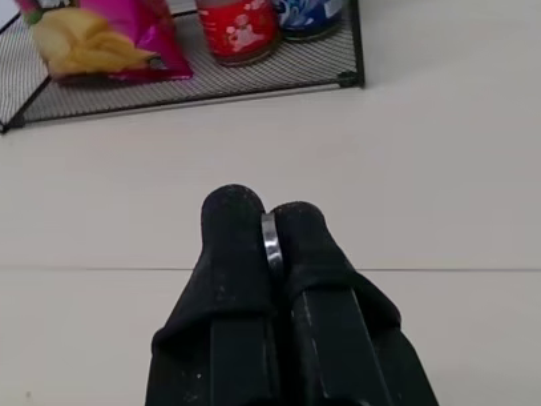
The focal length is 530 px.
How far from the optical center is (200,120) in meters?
0.374

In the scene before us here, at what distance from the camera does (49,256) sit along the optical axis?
293 mm

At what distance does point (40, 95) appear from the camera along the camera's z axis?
46.1 centimetres

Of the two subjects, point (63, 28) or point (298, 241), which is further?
point (63, 28)

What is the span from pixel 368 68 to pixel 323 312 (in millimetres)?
339

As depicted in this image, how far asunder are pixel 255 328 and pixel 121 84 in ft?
1.360

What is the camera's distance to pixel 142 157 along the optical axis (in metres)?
0.352

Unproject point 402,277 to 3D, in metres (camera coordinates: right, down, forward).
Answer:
(0.057, 0.033, 0.240)

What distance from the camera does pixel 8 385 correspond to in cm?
22.9

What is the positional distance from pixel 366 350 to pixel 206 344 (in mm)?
19

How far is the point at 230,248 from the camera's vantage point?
0.080m

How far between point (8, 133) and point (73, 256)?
19.0 cm

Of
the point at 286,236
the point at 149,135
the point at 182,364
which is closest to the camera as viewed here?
the point at 182,364

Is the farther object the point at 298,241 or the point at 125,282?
the point at 125,282

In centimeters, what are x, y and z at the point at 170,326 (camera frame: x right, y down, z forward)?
(-1.3, 1.6, 6.9)

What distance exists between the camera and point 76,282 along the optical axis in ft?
0.894

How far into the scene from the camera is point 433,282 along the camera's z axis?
0.772ft

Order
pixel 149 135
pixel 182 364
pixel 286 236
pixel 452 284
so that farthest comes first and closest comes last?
pixel 149 135
pixel 452 284
pixel 286 236
pixel 182 364

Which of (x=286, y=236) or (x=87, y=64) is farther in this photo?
(x=87, y=64)

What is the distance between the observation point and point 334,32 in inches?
17.20

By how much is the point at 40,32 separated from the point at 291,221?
15.02 inches

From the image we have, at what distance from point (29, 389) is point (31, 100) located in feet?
1.023

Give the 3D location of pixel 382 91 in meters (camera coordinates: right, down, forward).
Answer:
(0.073, -0.074, 0.356)
